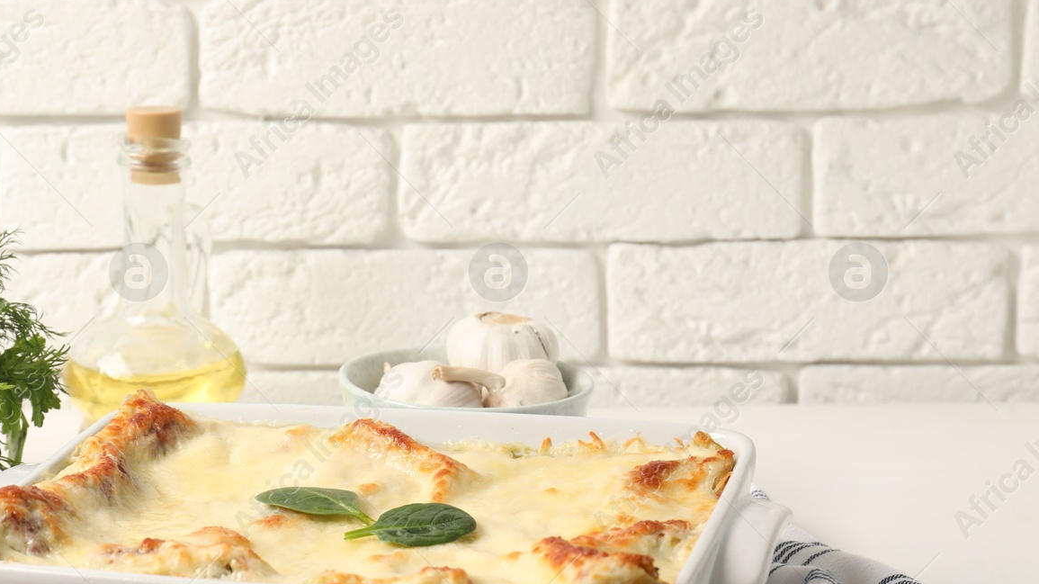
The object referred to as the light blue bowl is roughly 119 millimeters long.
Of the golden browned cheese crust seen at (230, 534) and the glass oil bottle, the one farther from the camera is the glass oil bottle.
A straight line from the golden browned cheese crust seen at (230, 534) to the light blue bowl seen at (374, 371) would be 296 millimeters long.
